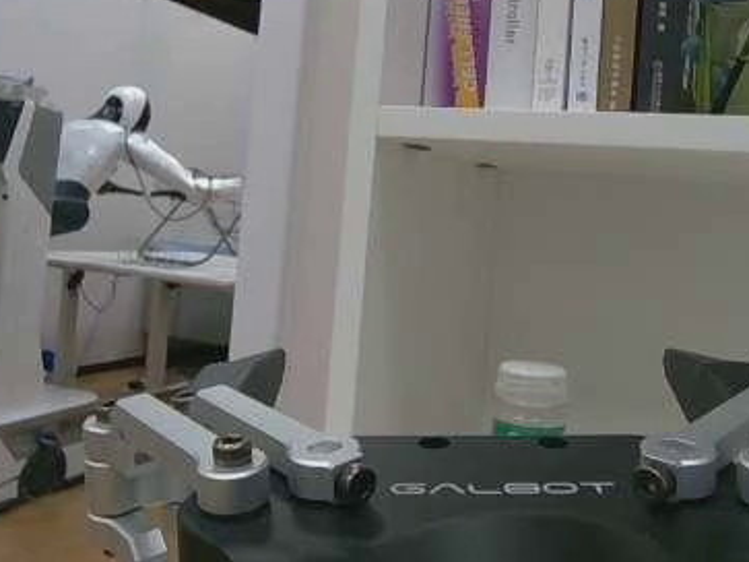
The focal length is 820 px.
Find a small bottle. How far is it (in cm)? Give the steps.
Position in the image: (529, 389)
Edge pixels: (496, 397), (566, 397)
Size in the image = 566 - 496 = 70 px
True size ≈ 3.9 cm
Distance from the camera = focal length × true size / size in the image = 820 × 3.9 / 70 = 45.7 cm
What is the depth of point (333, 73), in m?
0.766
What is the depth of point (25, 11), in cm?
392.6
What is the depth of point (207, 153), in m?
4.942
